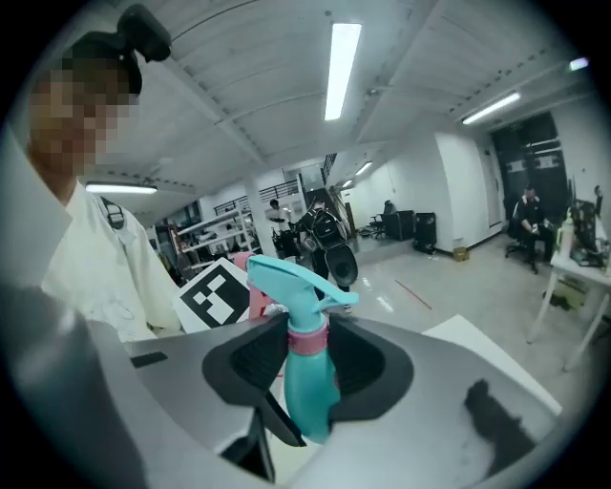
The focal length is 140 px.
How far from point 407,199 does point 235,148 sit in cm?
390.0

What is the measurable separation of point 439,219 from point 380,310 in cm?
235.9

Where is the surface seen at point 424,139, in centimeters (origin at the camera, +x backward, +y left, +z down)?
(-203.8, -233.2, -213.5)

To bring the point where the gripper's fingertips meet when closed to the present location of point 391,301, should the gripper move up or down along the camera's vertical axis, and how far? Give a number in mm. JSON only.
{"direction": "down", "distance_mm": 714}

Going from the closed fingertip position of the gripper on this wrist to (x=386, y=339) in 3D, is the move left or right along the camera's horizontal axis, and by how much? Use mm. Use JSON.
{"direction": "right", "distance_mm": 46}

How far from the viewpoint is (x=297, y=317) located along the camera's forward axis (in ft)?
0.311

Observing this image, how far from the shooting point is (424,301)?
4.971ft

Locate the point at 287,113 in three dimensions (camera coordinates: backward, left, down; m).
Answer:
(-1.638, 0.304, -1.917)

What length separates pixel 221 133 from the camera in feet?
5.217

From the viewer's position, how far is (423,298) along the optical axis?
1572 mm

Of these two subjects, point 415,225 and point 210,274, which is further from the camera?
point 415,225

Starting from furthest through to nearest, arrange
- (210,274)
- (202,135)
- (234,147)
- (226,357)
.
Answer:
(234,147) → (202,135) → (210,274) → (226,357)

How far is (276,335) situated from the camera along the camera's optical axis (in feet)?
0.278

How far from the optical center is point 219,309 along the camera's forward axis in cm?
10.9

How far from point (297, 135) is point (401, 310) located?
3236 millimetres

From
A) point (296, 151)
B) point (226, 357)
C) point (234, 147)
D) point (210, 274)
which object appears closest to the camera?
point (226, 357)

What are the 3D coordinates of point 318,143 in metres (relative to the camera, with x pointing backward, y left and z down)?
(-2.728, -0.206, -2.201)

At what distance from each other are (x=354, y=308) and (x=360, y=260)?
1563mm

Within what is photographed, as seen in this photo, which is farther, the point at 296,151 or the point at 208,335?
the point at 296,151

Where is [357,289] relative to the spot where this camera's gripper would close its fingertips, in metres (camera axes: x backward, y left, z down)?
(-2.151, -0.811, 0.681)

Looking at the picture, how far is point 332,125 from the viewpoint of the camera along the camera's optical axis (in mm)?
2153

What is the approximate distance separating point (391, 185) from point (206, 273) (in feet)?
14.508

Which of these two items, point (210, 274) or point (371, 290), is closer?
point (210, 274)

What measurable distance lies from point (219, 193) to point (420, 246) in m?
5.444

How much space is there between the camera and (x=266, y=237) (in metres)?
2.968

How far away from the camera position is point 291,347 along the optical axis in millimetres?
96

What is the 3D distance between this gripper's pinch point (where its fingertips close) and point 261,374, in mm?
52
